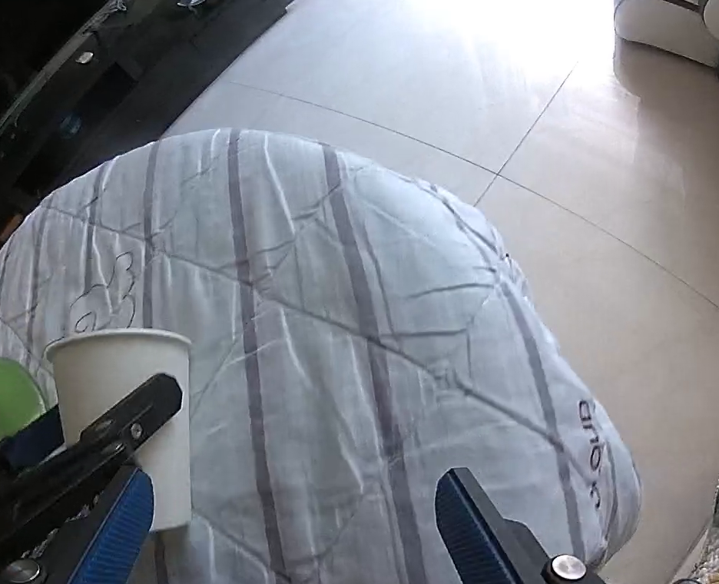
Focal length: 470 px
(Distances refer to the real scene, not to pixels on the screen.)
**Calculate the distance from point 217,344 to point 90,207.**
about 197 mm

**Please tell me the depth of point 415,86 as seen from the camera.**
about 1281 mm

**What's the distance between point 415,86 and point 352,64?**
about 258 mm

